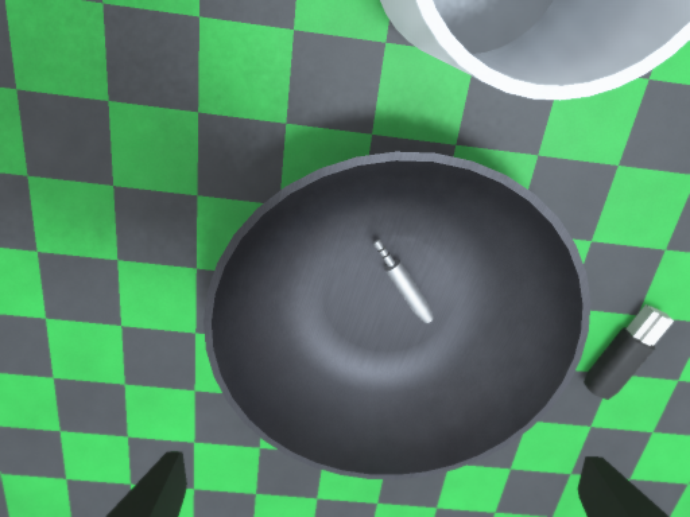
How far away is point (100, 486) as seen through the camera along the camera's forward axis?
0.966ft

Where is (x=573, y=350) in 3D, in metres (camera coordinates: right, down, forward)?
(0.092, 0.037, 0.214)

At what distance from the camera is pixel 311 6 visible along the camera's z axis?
0.635 feet

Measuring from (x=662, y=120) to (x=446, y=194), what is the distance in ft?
0.302

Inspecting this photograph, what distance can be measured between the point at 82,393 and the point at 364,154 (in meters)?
0.185

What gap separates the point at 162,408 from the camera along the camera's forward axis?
272 millimetres

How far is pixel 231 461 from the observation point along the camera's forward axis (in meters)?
0.288

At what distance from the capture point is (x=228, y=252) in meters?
0.192

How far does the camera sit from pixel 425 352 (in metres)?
0.254

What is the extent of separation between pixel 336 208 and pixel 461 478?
0.178 metres

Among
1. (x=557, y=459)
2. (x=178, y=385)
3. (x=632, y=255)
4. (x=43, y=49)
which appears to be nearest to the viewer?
(x=43, y=49)

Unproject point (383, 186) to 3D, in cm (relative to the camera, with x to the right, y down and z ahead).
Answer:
(1.5, -2.8, 20.9)

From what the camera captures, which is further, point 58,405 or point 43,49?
point 58,405

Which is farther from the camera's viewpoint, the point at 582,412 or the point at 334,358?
the point at 582,412

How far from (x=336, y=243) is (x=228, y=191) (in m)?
0.050

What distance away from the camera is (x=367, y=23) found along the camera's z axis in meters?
0.196

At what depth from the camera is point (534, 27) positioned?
19.1 cm
